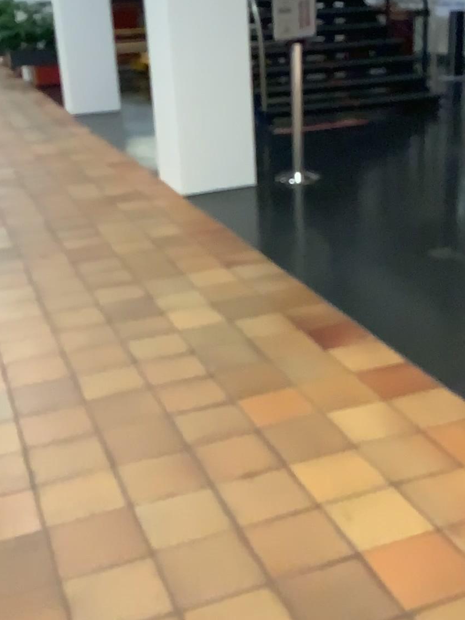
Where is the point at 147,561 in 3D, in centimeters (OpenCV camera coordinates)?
(-23, 68, 238)

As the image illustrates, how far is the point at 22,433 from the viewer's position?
308 centimetres

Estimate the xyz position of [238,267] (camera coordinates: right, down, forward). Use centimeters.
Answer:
(3, -22, 460)

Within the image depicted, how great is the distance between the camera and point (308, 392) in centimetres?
325

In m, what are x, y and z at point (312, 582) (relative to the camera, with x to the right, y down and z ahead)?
(0.21, 0.70, 2.25)

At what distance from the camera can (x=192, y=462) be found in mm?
2836

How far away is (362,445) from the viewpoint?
2860 millimetres

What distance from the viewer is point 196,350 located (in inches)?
144

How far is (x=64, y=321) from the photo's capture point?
4.03m

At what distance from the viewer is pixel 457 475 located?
2657mm

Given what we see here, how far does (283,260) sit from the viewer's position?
4.72 meters

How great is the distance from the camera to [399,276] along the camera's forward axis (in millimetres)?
4347
